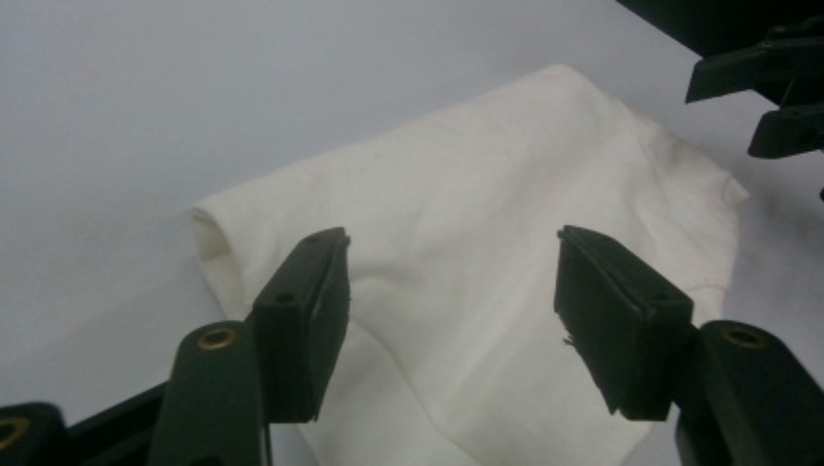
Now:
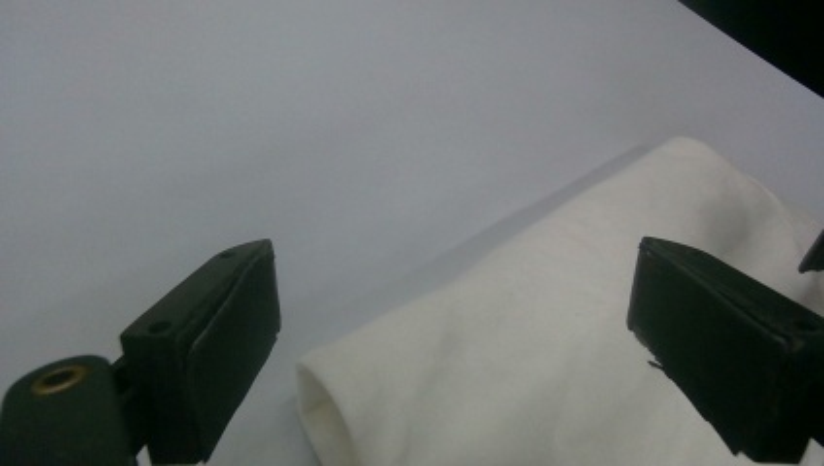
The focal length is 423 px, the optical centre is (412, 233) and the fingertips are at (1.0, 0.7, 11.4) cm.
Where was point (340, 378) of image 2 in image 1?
[228, 218]
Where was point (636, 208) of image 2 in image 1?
[505, 111]
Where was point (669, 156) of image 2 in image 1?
[545, 77]
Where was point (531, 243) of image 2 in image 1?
[408, 131]
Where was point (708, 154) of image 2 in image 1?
[578, 78]
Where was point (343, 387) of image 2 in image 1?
[229, 224]
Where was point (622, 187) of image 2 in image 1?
[496, 96]
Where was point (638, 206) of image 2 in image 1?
[508, 110]
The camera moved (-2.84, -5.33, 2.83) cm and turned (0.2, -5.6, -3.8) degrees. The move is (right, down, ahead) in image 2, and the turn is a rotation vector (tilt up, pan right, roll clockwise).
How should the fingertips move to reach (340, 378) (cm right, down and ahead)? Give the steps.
Same point in image 1: (228, 218)
Lens distortion: small
Corrected for the turn = (228, 218) rotated by (-0.2, 5.6, 3.8) degrees = (277, 210)
Shift in y = 210 - 378 = -168 px
Pixels from centre = 210 - 233 = -23 px
Depth = (focal length · move down - pixels from centre · move ahead) / shift = (423 · (-5.33) - (-23) · 2.83) / (-168) = (-2254.59 - (-65.09)) / (-168) = -2189.5 / (-168) = 13.0 cm
Right of the camera = (x - centre x) · depth / focal length = (340 - 412) · 13.0 / 423 = -2.2 cm
Down from the camera = (y - centre y) · depth / focal length = (378 - 233) · 13.0 / 423 = 4.5 cm
Offset = (right, down, depth) - fingertips = (-2.2, 4.5, 13.0) - (1.0, 0.7, 11.4) = (-3.2, 3.8, 1.6) cm
Between the fingers? no
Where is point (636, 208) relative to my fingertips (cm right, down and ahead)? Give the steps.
Same point in image 1: (505, 111)
Lens distortion: small
Corrected for the turn = (505, 111) rotated by (-0.2, 5.6, 3.8) degrees = (557, 117)
Shift in y = 117 - 208 = -91 px
Pixels from centre = 117 - 233 = -116 px
Depth = (focal length · move down - pixels from centre · move ahead) / shift = (423 · (-5.33) - (-116) · 2.83) / (-91) = (-2254.59 - (-328.28)) / (-91) = -1926.31 / (-91) = 21.2 cm
Right of the camera = (x - centre x) · depth / focal length = (636 - 412) · 21.2 / 423 = 11.2 cm
Down from the camera = (y - centre y) · depth / focal length = (208 - 233) · 21.2 / 423 = -1.3 cm
Offset = (right, down, depth) - fingertips = (11.2, -1.3, 21.2) - (1.0, 0.7, 11.4) = (10.2, -2.0, 9.8) cm
Between the fingers? no
